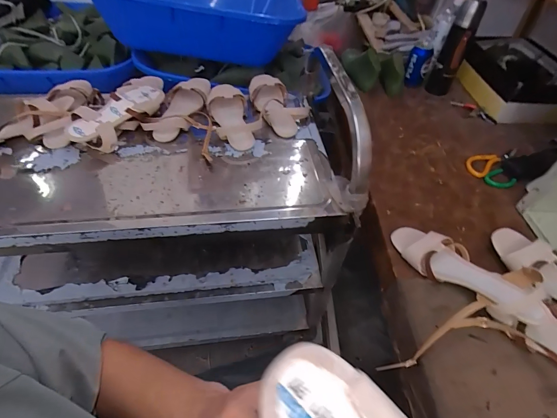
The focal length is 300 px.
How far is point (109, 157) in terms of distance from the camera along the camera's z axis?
64.6 centimetres

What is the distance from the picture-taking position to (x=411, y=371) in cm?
42.5

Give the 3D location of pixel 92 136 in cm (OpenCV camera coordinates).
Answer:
(-38.0, -14.7, 61.9)

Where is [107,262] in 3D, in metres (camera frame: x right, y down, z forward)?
(-0.440, 0.137, 0.779)

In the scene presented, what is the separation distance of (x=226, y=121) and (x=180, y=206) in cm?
29.7

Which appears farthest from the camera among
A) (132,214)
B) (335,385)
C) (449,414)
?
(132,214)

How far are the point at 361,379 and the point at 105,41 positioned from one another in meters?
1.278

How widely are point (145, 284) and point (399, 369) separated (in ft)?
1.898

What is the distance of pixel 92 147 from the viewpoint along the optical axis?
0.637 m

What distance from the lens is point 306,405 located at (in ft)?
0.645

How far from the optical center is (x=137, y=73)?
0.871 m

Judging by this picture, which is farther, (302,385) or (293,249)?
(293,249)

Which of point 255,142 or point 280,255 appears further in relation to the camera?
point 280,255

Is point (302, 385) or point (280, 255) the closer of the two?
point (302, 385)

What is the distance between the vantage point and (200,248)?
80.6 centimetres

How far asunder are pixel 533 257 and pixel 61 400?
64.9 cm

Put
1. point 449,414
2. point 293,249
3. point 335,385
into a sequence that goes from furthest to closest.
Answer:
point 293,249 > point 449,414 > point 335,385

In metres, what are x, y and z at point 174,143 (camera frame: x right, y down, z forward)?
(-0.230, -0.144, 0.671)

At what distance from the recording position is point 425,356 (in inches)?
16.76

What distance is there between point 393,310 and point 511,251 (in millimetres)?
226

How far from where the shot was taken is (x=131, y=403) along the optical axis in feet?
1.033

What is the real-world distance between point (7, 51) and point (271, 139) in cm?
85.5

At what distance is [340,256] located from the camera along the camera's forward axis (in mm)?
639
